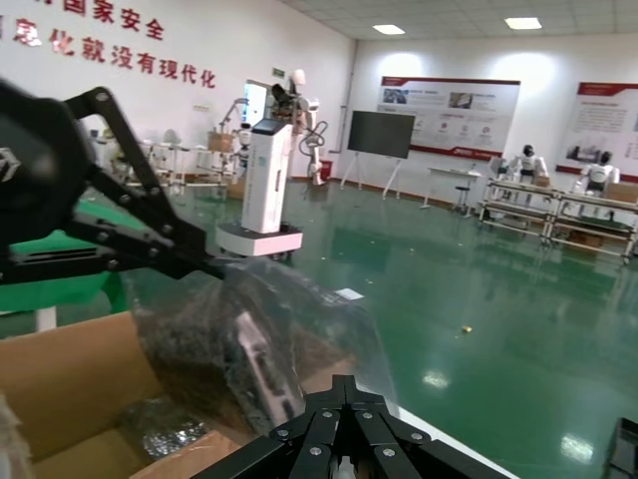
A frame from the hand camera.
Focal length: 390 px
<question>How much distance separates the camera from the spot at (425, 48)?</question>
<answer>685.2 centimeters</answer>
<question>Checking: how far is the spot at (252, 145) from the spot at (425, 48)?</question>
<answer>509.6 centimeters</answer>
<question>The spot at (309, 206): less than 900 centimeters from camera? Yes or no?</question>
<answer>Yes</answer>
